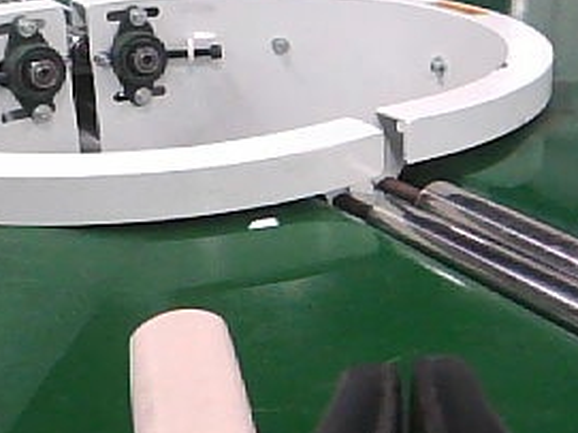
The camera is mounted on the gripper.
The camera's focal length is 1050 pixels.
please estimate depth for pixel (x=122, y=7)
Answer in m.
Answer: 1.133 m
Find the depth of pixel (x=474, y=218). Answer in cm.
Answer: 64.3 cm
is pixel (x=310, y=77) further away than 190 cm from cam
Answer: Nope
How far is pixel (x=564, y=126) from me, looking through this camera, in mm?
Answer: 812 mm
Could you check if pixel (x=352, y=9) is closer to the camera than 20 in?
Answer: Nope
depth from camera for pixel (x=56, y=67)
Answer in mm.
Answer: 1092 mm
